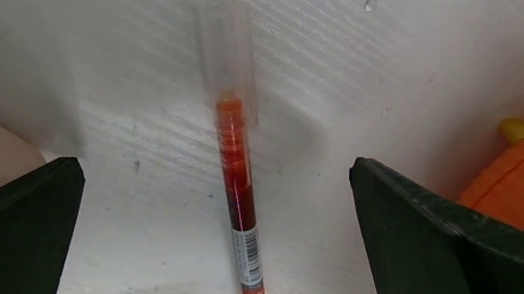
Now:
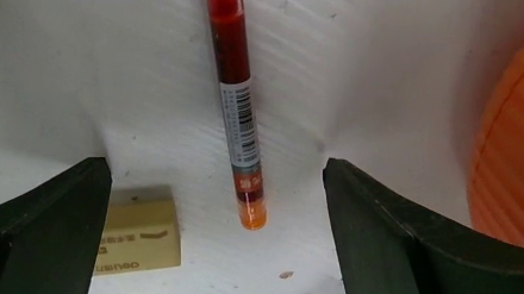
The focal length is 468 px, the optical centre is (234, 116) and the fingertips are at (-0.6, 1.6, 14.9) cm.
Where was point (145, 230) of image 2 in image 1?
out of view
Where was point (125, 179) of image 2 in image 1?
[155, 293]
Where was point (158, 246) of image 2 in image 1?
out of view
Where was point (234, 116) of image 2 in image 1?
[243, 251]
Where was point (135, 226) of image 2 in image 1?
out of view
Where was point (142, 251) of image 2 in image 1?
out of view
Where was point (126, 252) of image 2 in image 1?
out of view
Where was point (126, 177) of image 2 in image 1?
[156, 292]
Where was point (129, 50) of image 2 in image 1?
[162, 206]
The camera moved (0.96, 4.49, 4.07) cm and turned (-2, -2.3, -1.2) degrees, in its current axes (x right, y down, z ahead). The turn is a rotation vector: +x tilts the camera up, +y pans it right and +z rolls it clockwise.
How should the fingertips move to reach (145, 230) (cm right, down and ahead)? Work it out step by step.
Match in image 1: out of view, so can't triangulate
Depth ≈ 15.1 cm
Right of the camera = (x − centre x) × depth / focal length = (145 − 234) × 15.1 / 468 = -2.9 cm
Down from the camera = (y − centre y) × depth / focal length = (230 − 116) × 15.1 / 468 = 3.7 cm
Offset = (right, down, depth) − fingertips = (-2.9, 3.7, 15.1) − (-0.6, 1.6, 14.9) = (-2.3, 2.1, 0.2) cm
Between the fingers? maybe
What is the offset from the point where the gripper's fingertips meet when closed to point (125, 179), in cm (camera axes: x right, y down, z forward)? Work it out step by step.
Match in image 1: (155, 293)
Lens distortion: small
With the camera's turn undone = (155, 293) rotated by (2, 2.3, 1.2) degrees = (172, 272)
Disparity in y = 272 − 179 = 93 px
Pixels from centre = 272 − 116 = 156 px
Depth = (focal length × move down − pixels from centre × move ahead) / disparity = (468 × 4.49 − 156 × 4.07) / 93 = (2101.32 − 634.92) / 93 = 1466.4 / 93 = 15.8 cm
Right of the camera = (x − centre x) × depth / focal length = (125 − 234) × 15.8 / 468 = -3.7 cm
Down from the camera = (y − centre y) × depth / focal length = (179 − 116) × 15.8 / 468 = 2.1 cm
Offset = (right, down, depth) − fingertips = (-3.7, 2.1, 15.8) − (-0.6, 1.6, 14.9) = (-3.1, 0.5, 0.9) cm
Between the fingers? maybe
